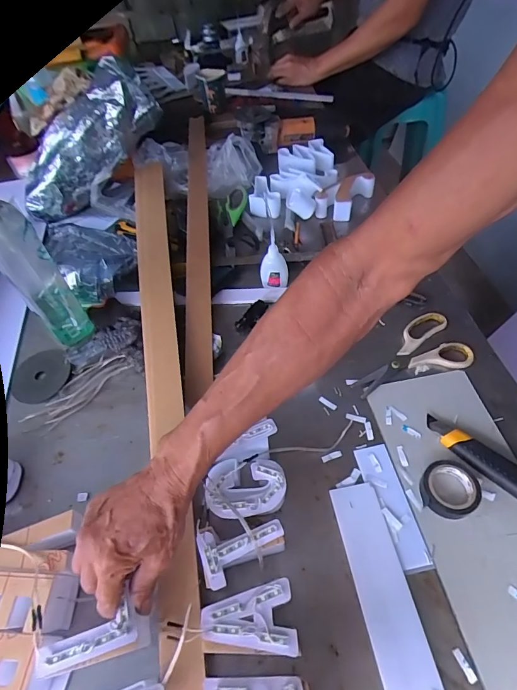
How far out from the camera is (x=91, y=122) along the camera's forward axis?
2.319ft

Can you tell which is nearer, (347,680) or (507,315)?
(347,680)

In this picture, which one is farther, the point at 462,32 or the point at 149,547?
the point at 462,32

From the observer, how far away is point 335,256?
316 millimetres

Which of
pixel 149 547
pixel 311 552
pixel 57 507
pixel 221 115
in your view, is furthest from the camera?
pixel 221 115

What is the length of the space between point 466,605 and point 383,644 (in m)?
0.089

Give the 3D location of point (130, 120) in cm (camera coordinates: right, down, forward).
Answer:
(-23.6, -41.6, 72.2)

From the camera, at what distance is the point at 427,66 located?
1.121 metres

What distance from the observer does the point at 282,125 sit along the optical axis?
895mm

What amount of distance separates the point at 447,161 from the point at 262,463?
333mm

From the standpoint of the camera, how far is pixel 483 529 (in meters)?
0.411

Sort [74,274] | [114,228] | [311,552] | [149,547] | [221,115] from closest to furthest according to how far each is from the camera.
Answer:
1. [149,547]
2. [311,552]
3. [74,274]
4. [114,228]
5. [221,115]

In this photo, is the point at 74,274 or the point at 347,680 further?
the point at 74,274

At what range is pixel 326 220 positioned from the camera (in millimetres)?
779

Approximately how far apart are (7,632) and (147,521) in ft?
0.613

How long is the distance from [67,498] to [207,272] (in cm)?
40.0

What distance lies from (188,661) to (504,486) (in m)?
0.366

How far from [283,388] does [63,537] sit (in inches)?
11.43

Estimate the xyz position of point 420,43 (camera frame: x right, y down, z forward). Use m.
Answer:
(0.451, -0.841, 1.088)

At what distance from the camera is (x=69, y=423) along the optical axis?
1.756ft

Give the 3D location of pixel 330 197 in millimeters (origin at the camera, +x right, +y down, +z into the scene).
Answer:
(142, -294, 775)

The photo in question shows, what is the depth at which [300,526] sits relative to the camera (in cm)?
43.9

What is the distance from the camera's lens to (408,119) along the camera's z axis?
51.05 inches
